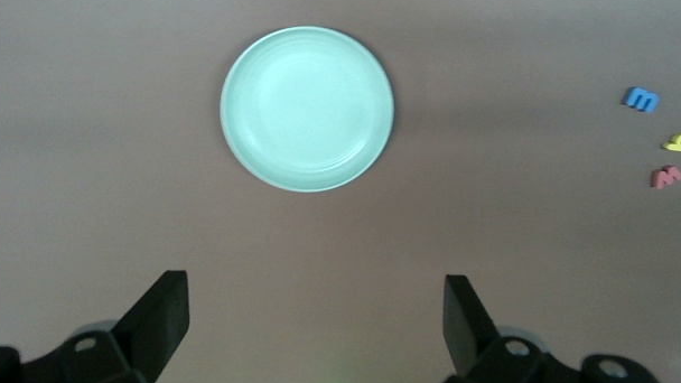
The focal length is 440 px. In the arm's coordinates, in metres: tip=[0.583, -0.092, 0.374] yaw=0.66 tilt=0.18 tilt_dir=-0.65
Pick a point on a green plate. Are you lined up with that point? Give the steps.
Green plate: pixel (308, 99)
Spot straight below the gripper: (321, 102)
Error right in the picture ≈ -0.016 m
Error up in the picture ≈ 0.006 m
Picture right, in the arm's axes = (cos(yaw), sin(yaw)) = (cos(0.66), sin(0.66)) = (0.790, 0.613)
Picture up, in the arm's axes = (-sin(yaw), cos(yaw)) = (-0.613, 0.790)
Move = error right × picture right + error up × picture up = -0.016 × (0.790, 0.613) + 0.006 × (-0.613, 0.790) = (-0.016, -0.005) m
Goal = tip + move = (0.583, -0.092) + (-0.016, -0.005) = (0.567, -0.097) m
Distance to move = √((-0.016)² + (-0.005)²) = 0.017 m
Lined up (within 0.02 m)? 0.017 < 0.02, so yes
